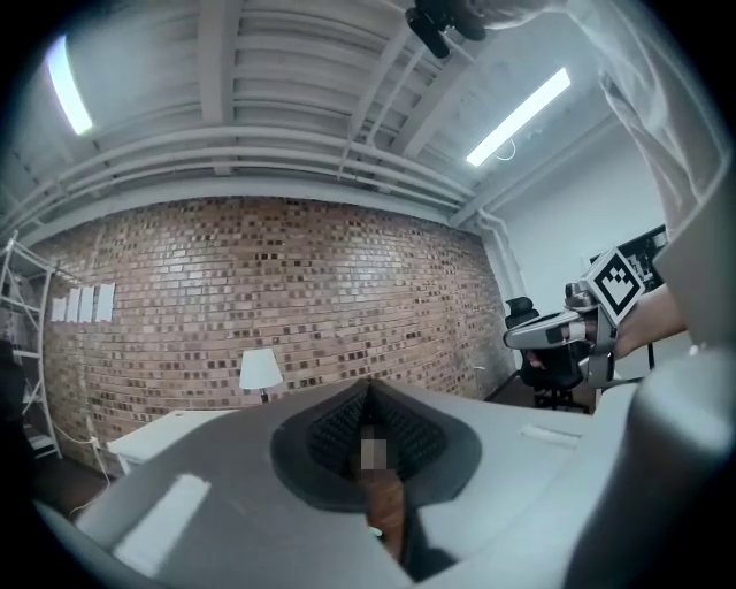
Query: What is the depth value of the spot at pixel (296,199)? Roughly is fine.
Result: About 143 cm.
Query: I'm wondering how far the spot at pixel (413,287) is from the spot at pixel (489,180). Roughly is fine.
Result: About 230 cm.
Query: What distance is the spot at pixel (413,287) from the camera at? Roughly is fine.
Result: About 167 cm.
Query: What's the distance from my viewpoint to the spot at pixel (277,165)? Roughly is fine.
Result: About 118 cm.
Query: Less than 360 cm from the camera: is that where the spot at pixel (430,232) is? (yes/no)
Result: Yes.
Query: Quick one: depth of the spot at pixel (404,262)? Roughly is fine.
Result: About 171 cm.
